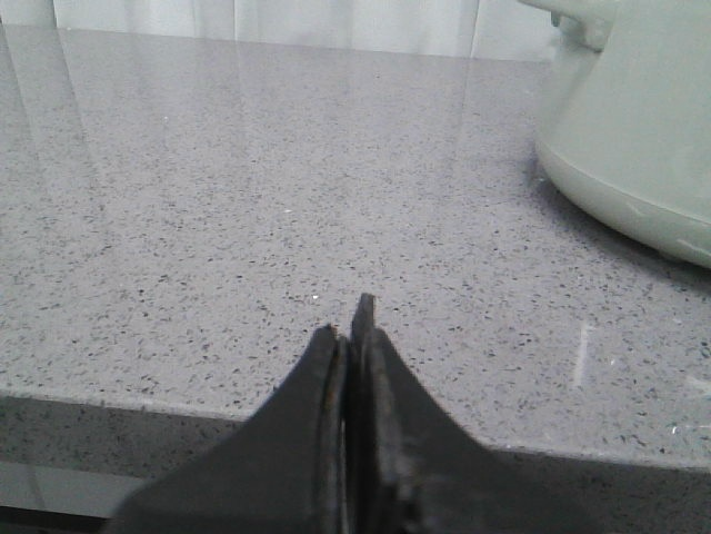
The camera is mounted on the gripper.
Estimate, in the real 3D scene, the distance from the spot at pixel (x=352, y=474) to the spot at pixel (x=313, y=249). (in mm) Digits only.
180

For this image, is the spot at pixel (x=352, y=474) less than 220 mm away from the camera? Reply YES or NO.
YES

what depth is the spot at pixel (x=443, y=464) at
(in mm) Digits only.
68

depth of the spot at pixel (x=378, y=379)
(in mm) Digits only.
95

